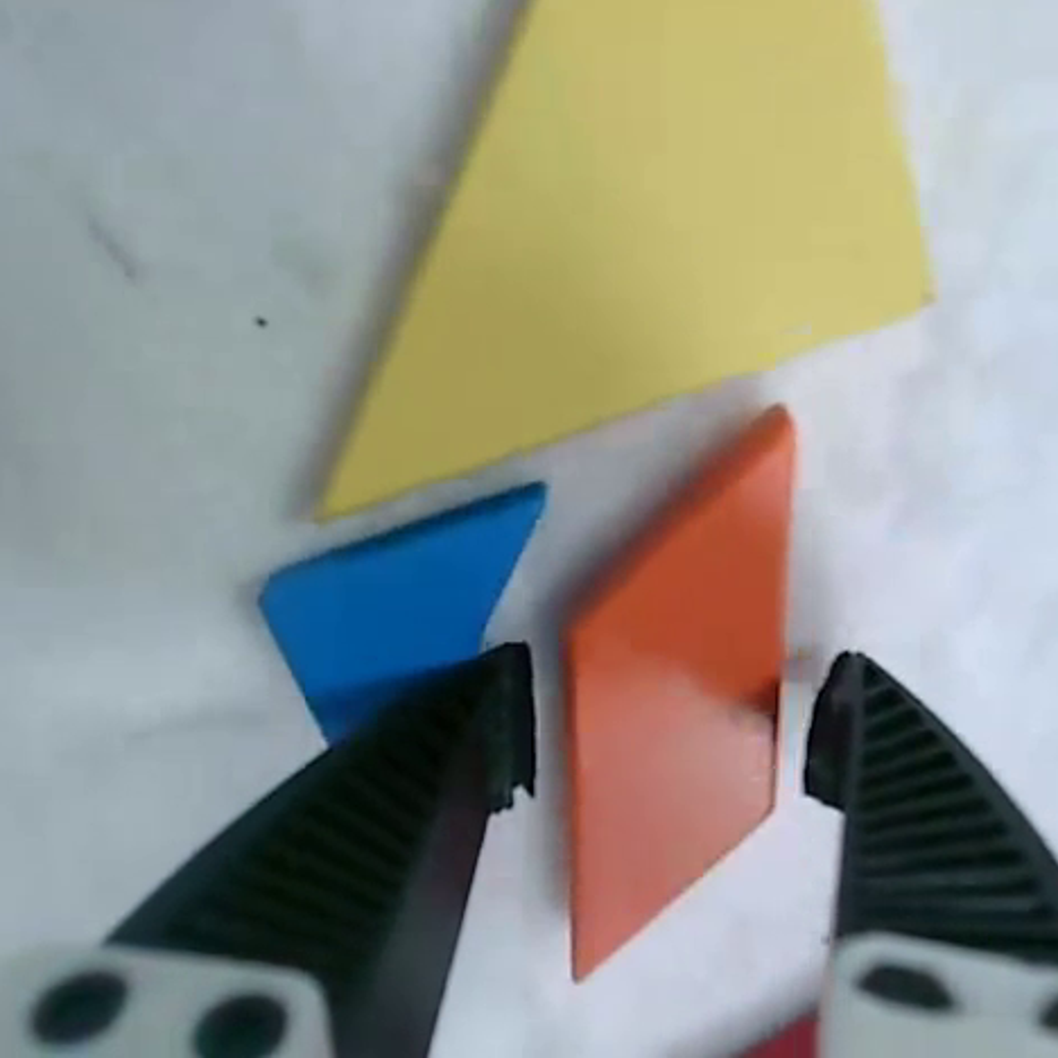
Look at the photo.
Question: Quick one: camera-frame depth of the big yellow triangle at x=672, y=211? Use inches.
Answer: 3.8 in

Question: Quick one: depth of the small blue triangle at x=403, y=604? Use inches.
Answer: 4.4 in

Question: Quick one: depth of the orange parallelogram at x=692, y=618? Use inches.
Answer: 4.3 in

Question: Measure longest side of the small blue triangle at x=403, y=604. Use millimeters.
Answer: 30 mm

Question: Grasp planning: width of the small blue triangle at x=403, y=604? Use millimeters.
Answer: 17 mm

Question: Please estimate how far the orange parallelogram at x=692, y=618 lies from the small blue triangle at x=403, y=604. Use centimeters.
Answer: 3.2 cm

